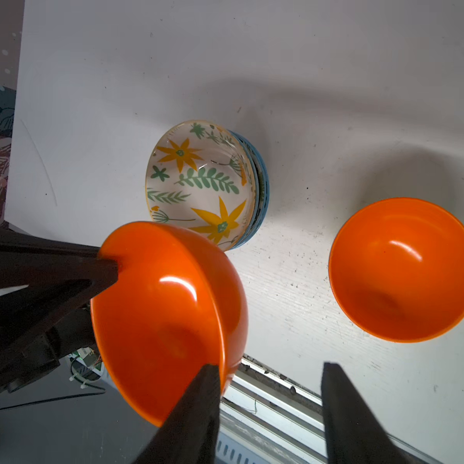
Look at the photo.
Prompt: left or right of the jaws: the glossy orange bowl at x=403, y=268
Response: right

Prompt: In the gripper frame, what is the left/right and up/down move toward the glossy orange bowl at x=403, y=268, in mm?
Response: 131 to the right, then 58 down

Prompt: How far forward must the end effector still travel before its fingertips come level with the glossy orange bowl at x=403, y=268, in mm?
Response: 152

